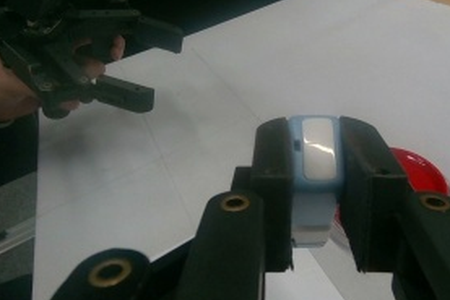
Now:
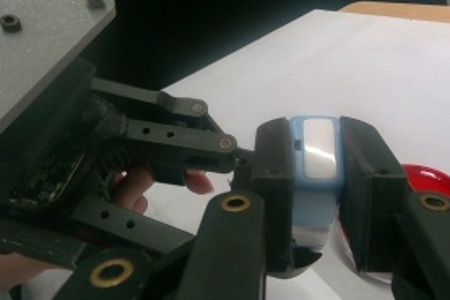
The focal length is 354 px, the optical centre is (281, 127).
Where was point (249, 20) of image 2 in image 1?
out of view
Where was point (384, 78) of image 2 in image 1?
[395, 60]
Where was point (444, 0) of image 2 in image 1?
out of view
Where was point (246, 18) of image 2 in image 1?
out of view
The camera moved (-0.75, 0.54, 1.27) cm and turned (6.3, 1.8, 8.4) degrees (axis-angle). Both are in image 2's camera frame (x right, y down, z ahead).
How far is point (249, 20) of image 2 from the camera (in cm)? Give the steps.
Match in image 1: out of view, so can't triangulate
Estimated depth ≈ 85.1 cm
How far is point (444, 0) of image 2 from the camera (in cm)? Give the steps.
Match in image 1: out of view, so can't triangulate
Estimated depth ≈ 166.6 cm
